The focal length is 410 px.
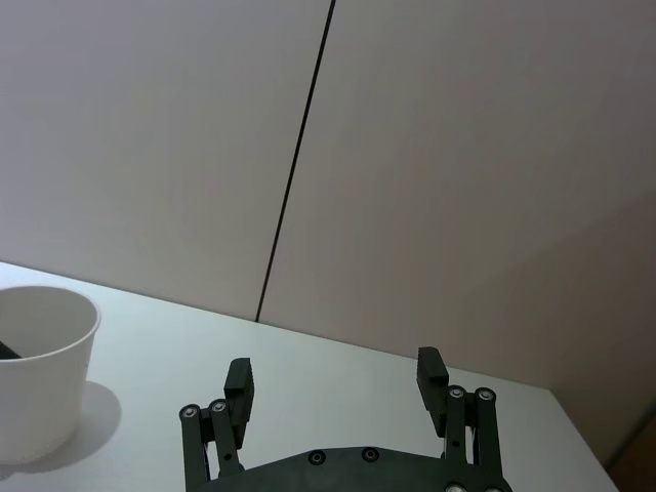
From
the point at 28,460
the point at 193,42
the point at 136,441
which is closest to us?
the point at 28,460

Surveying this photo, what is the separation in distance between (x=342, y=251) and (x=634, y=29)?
347 mm

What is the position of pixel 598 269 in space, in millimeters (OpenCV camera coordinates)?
(315, 26, 464)

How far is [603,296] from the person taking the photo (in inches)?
18.81

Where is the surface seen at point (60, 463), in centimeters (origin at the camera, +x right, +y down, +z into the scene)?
(-20.4, 16.7, 30.7)

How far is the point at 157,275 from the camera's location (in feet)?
1.604

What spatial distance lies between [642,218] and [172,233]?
523 millimetres

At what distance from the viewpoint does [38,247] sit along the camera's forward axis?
478 mm

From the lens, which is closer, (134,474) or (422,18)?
(134,474)

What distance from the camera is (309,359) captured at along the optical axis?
484 millimetres

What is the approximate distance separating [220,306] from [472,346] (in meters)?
0.324

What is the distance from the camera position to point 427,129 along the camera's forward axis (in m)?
0.409

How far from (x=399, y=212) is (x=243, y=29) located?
241 millimetres

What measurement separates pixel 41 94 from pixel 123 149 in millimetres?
93

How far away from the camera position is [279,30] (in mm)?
377

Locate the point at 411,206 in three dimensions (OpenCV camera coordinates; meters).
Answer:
(0.093, -0.044, 0.443)

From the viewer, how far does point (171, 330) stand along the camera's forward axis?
0.458m

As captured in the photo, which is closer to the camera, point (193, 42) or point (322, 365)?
point (193, 42)

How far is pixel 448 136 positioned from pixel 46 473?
1.478 ft

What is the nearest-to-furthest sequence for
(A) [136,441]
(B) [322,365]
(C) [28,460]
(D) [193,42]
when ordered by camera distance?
(C) [28,460] → (A) [136,441] → (D) [193,42] → (B) [322,365]

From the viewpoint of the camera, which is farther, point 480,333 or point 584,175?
point 480,333

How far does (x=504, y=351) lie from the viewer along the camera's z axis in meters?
0.518

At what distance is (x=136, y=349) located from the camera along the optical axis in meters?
0.421
